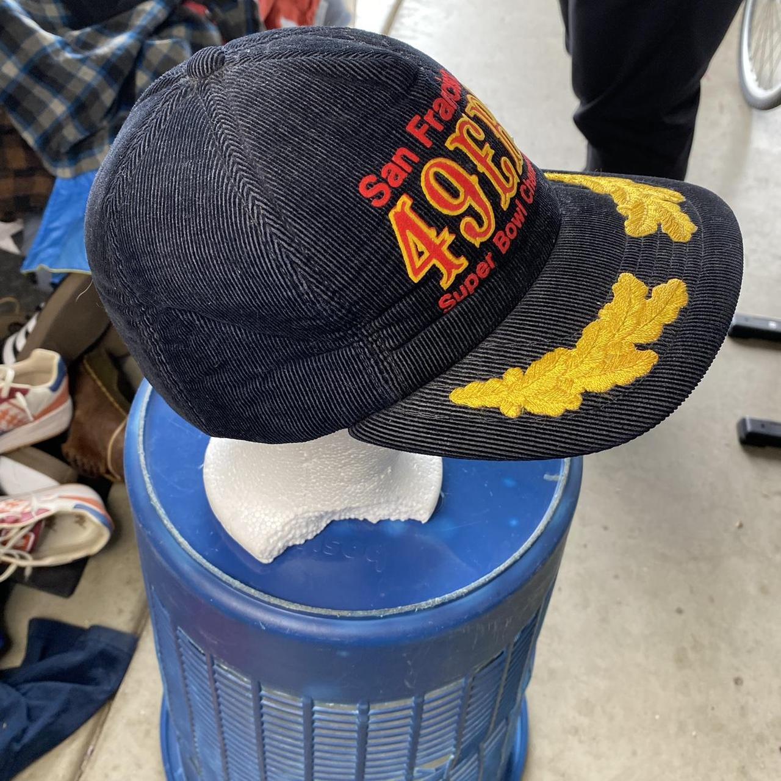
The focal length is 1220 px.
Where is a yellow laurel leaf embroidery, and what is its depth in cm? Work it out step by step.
Position in the image: (588, 356)
Edge pixels: (459, 404), (686, 297)
Apparent span = √((686 − 459)² + (404 − 297)²) = 251 px
Actual span ≈ 9.7 cm
Depth = focal length × actual span ÷ apparent span = 1220 × 9.7 ÷ 251 = 47.1 cm
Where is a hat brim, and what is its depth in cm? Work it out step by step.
Position in the image: (565, 323)
Edge pixels: (415, 451), (737, 229)
Apparent span = √((737 − 415)² + (451 − 229)²) = 391 px
Actual span ≈ 15.1 cm
Depth = focal length × actual span ÷ apparent span = 1220 × 15.1 ÷ 391 = 47.1 cm
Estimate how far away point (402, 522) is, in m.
0.580
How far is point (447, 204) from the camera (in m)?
0.441
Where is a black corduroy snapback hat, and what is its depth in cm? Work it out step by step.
Position in the image: (396, 262)
Edge pixels: (96, 187), (719, 337)
Apparent span = √((719 − 96)² + (337 − 187)²) = 641 px
Actual span ≈ 23.5 cm
Depth = focal length × actual span ÷ apparent span = 1220 × 23.5 ÷ 641 = 44.7 cm
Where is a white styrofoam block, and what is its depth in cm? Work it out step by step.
Position in the image: (313, 489)
Edge pixels: (208, 493), (440, 479)
Apparent span = √((440 − 208)² + (493 − 479)²) = 232 px
Actual span ≈ 10.4 cm
Depth = focal length × actual span ÷ apparent span = 1220 × 10.4 ÷ 232 = 54.7 cm
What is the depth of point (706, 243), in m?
0.507
